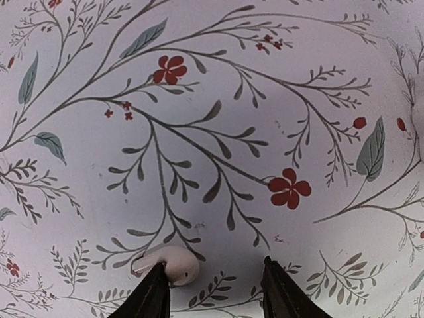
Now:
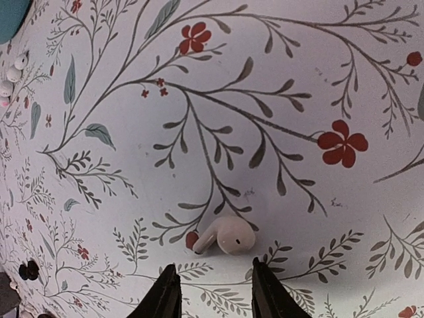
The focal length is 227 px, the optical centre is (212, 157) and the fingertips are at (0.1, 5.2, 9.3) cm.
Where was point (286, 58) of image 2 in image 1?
[252, 107]
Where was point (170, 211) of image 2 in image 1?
[117, 236]
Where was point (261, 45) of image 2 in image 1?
[231, 91]
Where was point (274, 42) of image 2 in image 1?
[244, 91]
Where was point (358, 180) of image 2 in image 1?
[299, 220]
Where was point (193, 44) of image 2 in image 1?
[168, 76]
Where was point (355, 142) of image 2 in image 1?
[300, 188]
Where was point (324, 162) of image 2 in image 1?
[272, 203]
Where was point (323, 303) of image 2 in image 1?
out of view
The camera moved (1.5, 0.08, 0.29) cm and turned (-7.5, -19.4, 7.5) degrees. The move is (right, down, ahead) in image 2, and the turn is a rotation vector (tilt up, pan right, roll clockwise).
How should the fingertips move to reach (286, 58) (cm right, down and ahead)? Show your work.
In image 1: (252, 107)
Lens distortion: too large to triangulate
Depth by eye ≈ 7.8 cm
Right of the camera ≈ 2.8 cm
Down from the camera ≈ -3.8 cm
From the fingertips = (right, down, depth) − fingertips = (2.8, -3.8, 7.8) − (0.1, 5.2, 9.3) = (2.7, -9.0, -1.5) cm
Is that point where the fingertips would close? no
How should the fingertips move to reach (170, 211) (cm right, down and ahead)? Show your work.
In image 1: (117, 236)
Lens distortion: too large to triangulate
Depth by eye ≈ 10.6 cm
Right of the camera ≈ -2.1 cm
Down from the camera ≈ 2.6 cm
From the fingertips = (right, down, depth) − fingertips = (-2.1, 2.6, 10.6) − (0.1, 5.2, 9.3) = (-2.2, -2.6, 1.3) cm
Is that point where the fingertips would close? no
